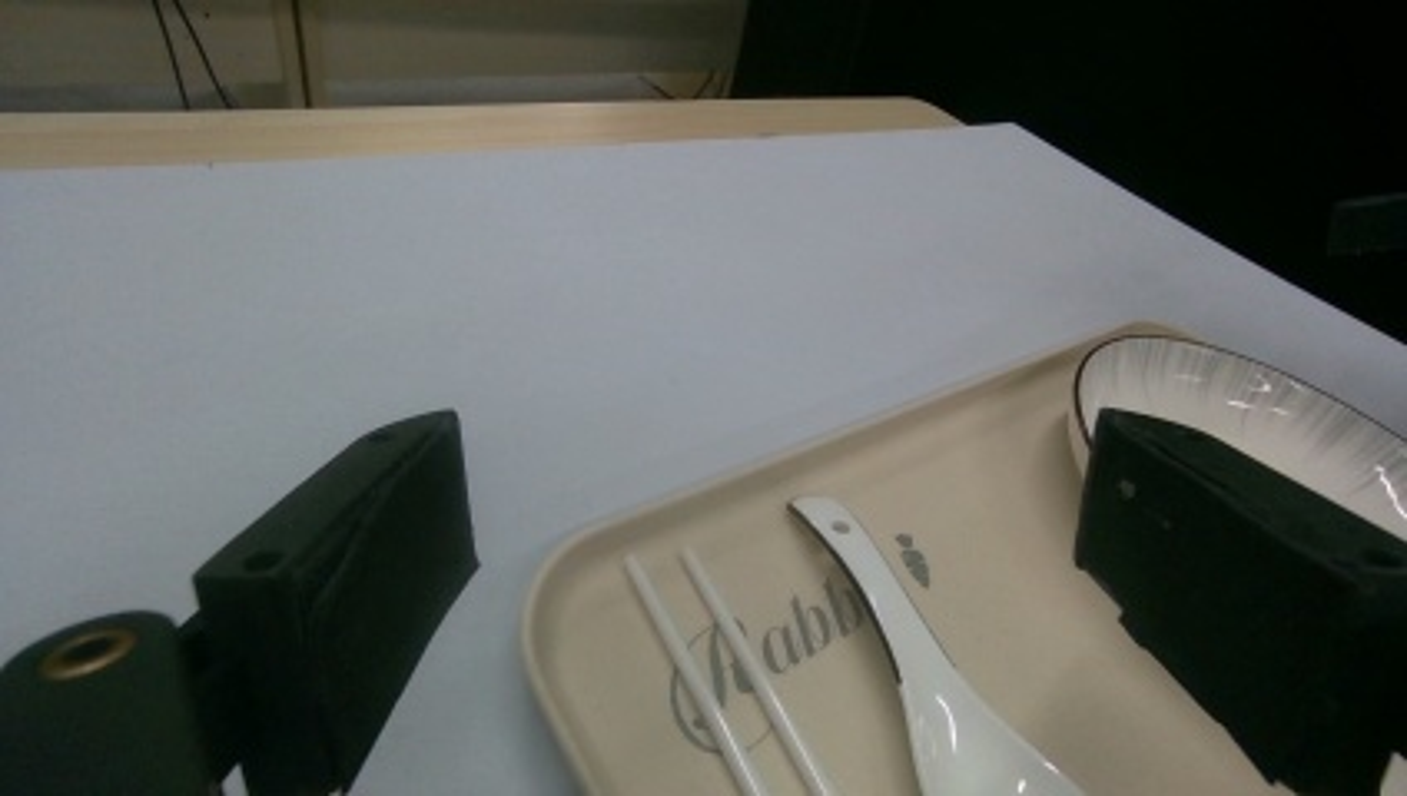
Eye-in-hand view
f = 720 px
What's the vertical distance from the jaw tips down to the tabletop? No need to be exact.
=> 99 millimeters
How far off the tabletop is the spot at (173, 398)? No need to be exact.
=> 0 millimeters
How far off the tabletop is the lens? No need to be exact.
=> 176 millimeters
